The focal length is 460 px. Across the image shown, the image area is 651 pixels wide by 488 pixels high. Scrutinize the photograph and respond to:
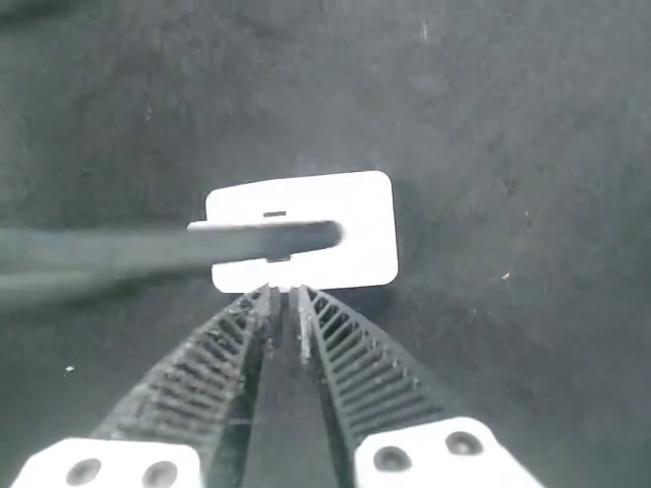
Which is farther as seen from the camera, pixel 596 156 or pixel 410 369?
pixel 596 156

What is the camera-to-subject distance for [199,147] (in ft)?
0.449

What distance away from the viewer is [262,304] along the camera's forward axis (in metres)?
0.119

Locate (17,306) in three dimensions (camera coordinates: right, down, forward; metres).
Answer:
(-0.090, 0.021, 0.139)

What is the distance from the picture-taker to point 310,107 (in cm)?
13.6

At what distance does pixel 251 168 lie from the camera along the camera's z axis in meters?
0.137

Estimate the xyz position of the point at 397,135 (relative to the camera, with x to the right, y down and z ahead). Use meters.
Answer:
(0.023, -0.030, 0.136)

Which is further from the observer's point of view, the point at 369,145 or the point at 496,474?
the point at 369,145

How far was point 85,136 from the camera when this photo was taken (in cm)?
13.7

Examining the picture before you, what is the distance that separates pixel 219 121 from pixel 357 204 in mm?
48

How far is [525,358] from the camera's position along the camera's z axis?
13.9cm

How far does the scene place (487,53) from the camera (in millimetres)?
135

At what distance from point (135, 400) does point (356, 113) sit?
3.73 inches

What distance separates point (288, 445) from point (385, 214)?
0.250ft

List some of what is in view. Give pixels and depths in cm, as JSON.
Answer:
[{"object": "white rectangular two-prong plug", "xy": [358, 207], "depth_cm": 12.8}]

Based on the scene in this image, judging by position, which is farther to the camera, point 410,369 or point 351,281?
point 351,281

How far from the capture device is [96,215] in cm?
13.8

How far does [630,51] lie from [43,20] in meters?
0.173
